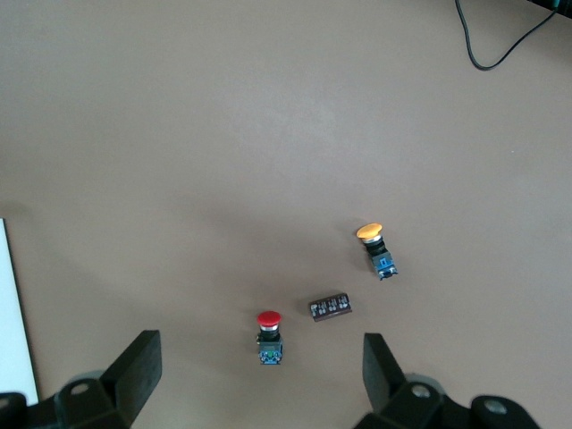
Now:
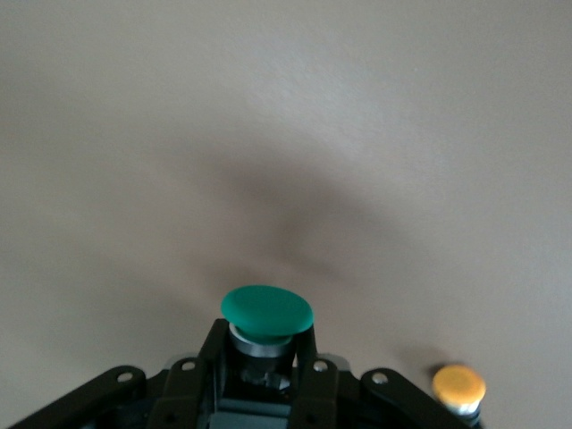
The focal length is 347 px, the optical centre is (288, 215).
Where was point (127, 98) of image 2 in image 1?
[166, 115]
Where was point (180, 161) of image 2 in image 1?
[197, 141]
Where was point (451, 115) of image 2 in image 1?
[328, 88]
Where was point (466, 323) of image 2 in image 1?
[369, 198]
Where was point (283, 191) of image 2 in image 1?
[253, 145]
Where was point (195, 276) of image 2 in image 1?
[215, 203]
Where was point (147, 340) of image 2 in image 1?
[195, 248]
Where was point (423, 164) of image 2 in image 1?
[321, 115]
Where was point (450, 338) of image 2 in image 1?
[362, 208]
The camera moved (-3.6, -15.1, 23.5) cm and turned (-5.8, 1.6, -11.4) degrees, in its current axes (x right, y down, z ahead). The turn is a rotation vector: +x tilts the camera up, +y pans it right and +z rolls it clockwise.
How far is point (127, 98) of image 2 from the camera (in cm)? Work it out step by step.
Same point in image 1: (166, 115)
Lens distortion: small
With the camera's turn undone = (166, 115) rotated by (5.8, -1.6, 11.4) degrees = (177, 50)
Parallax in x = 177 - 127 = 50 px
Pixels from centre = 177 - 288 = -111 px
Depth = (focal length × move right - pixels from centre × move ahead) / parallax = (347 × (-3.6) - (-111) × 23.5) / 50 = (-1249.2 - (-2608.5)) / 50 = 1359.3 / 50 = 27.2 cm
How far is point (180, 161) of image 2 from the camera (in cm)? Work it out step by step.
Same point in image 1: (197, 141)
Lens distortion: small
With the camera's turn undone = (197, 141) rotated by (5.8, -1.6, 11.4) degrees = (204, 84)
Parallax in y = 84 - 161 = -77 px
Pixels from centre = 84 - 215 = -131 px
Depth = (focal length × move down - pixels from centre × move ahead) / parallax = (347 × (-15.1) - (-131) × 23.5) / (-77) = (-5239.7 - (-3078.5)) / (-77) = -2161.2 / (-77) = 28.1 cm
